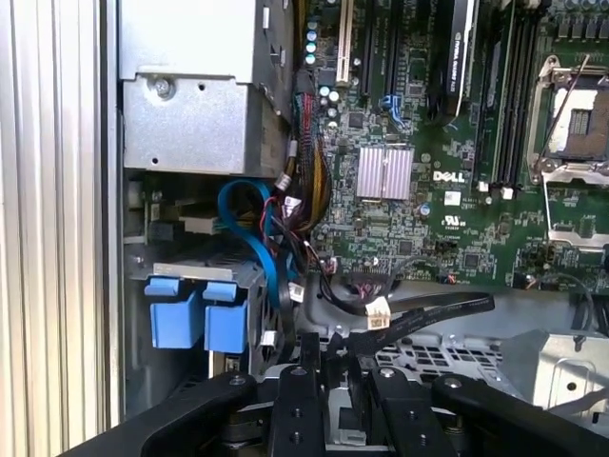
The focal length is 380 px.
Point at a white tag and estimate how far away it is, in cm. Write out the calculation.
Location: (379, 311)
Edges: (365, 314), (390, 311)
Span in the image = √((390 - 365)² + (314 - 311)²) = 25 px
Actual span ≈ 1.5 cm
Depth = focal length · actual span / span in the image = 380 · 1.5 / 25 = 22.8 cm
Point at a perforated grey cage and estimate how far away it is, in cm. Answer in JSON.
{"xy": [448, 357], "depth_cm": 32.2}
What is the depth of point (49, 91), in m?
0.179
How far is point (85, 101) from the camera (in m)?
0.179
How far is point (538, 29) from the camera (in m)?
0.290
